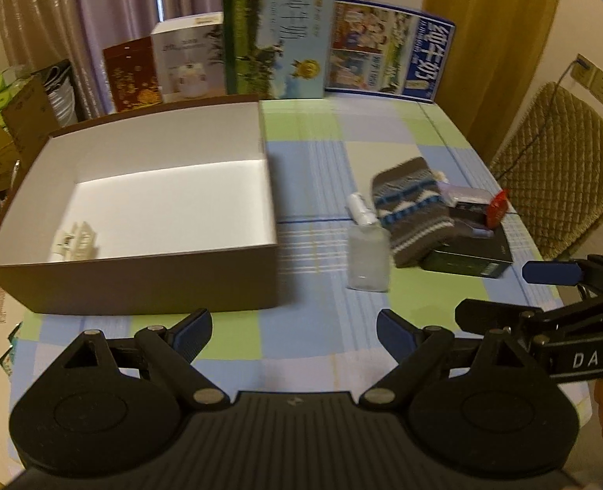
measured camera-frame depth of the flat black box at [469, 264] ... 0.325 m
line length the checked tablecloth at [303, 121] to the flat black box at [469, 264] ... 0.381 m
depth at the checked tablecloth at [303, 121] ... 0.512 m
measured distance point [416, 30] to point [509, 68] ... 0.456 m
